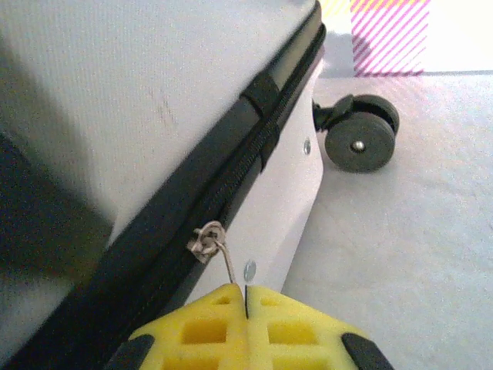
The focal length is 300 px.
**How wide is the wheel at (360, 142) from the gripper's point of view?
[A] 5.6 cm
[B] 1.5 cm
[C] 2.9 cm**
[A]

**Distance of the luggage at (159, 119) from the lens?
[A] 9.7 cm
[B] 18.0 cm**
[A]

